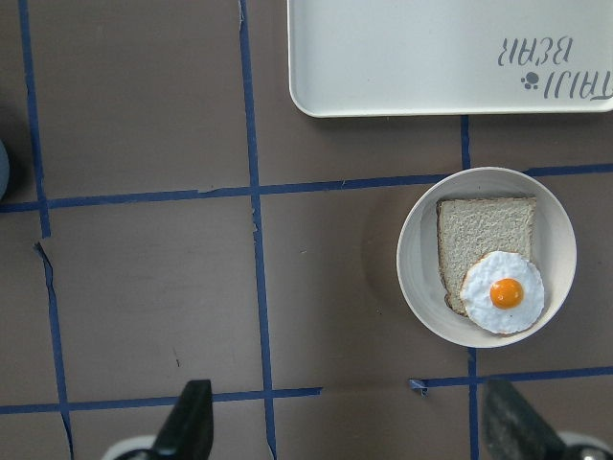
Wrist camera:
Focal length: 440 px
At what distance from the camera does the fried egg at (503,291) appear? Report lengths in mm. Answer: About 482 mm.
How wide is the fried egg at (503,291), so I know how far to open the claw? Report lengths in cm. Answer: About 9.2 cm.
